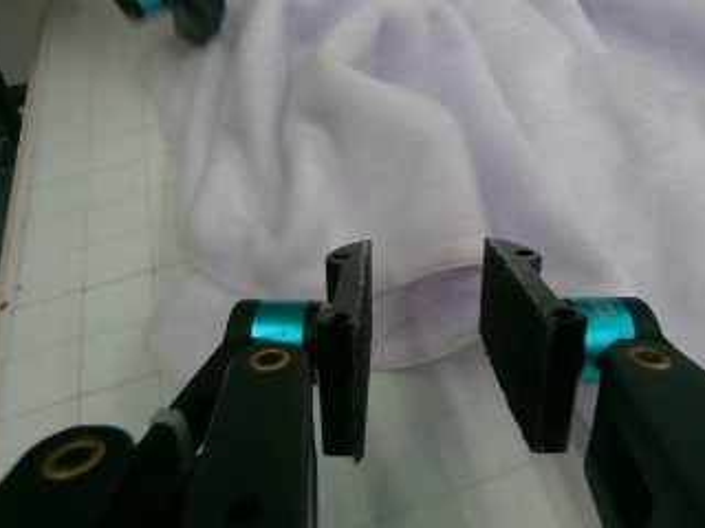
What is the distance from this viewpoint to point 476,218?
0.442ft

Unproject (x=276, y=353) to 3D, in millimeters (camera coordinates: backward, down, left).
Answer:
(-73, 13, 11)

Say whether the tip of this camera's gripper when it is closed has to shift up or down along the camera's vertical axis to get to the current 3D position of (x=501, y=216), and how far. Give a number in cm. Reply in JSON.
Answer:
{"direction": "up", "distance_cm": 2.1}

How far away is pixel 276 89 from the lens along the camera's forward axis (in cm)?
19.1

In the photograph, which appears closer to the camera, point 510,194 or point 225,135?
point 510,194

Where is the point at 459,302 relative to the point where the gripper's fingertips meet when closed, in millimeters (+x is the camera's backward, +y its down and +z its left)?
(-27, 5, -16)

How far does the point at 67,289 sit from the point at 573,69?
0.211 m

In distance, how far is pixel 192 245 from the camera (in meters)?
0.170

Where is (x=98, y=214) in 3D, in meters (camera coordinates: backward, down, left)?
(-0.188, -0.019, 0.097)

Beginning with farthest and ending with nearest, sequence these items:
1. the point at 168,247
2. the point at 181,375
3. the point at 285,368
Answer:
the point at 168,247 > the point at 181,375 > the point at 285,368

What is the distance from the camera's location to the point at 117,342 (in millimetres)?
156

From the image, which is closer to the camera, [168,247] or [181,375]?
[181,375]

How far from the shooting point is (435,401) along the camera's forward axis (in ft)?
0.441

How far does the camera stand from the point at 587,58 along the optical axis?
7.74 inches

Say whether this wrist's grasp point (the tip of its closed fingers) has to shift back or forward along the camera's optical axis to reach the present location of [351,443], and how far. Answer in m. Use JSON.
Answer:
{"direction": "back", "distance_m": 0.032}

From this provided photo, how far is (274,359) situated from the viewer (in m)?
0.073

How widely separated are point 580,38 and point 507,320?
0.593 feet

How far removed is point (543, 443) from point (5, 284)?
0.182 metres

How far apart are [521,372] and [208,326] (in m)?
0.102

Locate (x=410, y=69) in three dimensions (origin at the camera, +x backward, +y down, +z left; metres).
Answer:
(-0.188, -0.077, -0.023)

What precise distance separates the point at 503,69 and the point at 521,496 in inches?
6.17

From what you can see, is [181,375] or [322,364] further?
[181,375]

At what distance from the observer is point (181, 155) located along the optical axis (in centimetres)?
20.0

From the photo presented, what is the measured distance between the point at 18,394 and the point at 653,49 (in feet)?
0.914

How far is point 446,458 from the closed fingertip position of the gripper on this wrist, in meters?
0.048

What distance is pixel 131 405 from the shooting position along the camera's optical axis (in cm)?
14.4

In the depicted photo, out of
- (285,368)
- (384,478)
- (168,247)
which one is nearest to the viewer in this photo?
(285,368)
